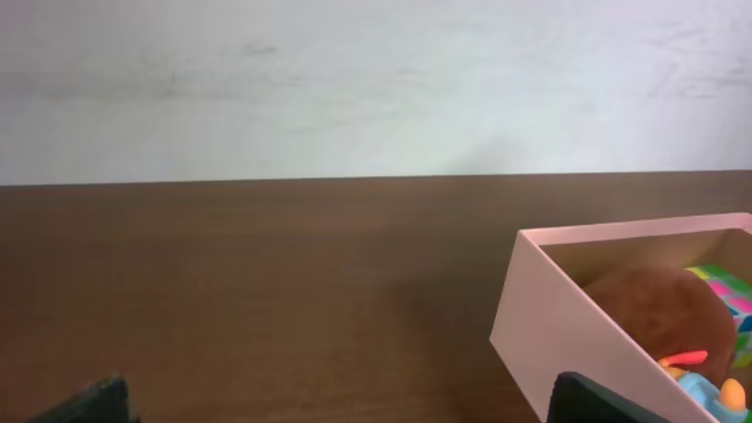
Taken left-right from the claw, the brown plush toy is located 20 cm right.
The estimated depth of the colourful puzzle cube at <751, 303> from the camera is 30 cm.
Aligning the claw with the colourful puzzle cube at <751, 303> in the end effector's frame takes 28 cm right and 10 cm down.
